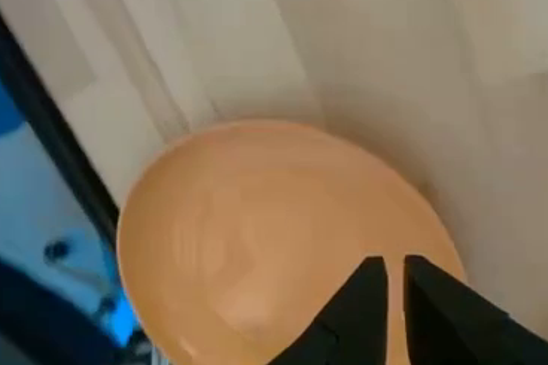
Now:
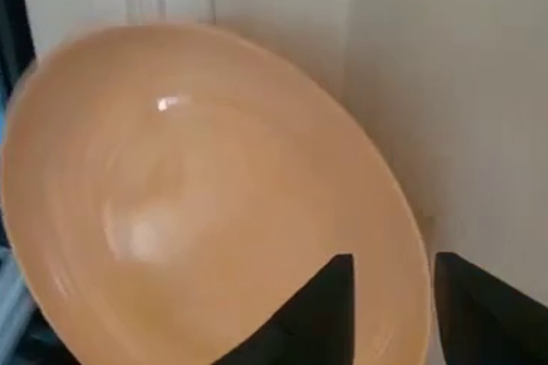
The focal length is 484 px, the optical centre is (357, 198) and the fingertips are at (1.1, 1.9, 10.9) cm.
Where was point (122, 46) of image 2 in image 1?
[175, 164]
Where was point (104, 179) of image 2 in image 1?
[196, 274]
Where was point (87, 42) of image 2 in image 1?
[154, 173]
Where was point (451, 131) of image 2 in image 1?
[413, 119]
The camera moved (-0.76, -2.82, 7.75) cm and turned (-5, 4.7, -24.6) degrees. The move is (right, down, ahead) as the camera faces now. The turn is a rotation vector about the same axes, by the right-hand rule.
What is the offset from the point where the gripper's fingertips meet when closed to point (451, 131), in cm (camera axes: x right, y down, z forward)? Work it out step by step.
Match in image 1: (413, 119)
Lens distortion: small
Without the rotation = (413, 119) rotated by (5, -4.7, 24.6) degrees = (412, 100)
Shift in x = 412 - 451 = -39 px
Pixels from centre = 412 - 357 = 55 px
Depth = (focal length * move right - pixels from centre * move ahead) / shift = (484 * (-0.76) - 55 * 7.75) / (-39) = (-367.84 - 426.25) / (-39) = -794.09 / (-39) = 20.4 cm
Right of the camera = (x - centre x) * depth / focal length = (451 - 357) * 20.4 / 484 = 4.0 cm
Down from the camera = (y - centre y) * depth / focal length = (131 - 198) * 20.4 / 484 = -2.8 cm
Offset = (right, down, depth) - fingertips = (4.0, -2.8, 20.4) - (1.1, 1.9, 10.9) = (2.9, -4.7, 9.5) cm
If I closed now, would that point be between the fingertips? no
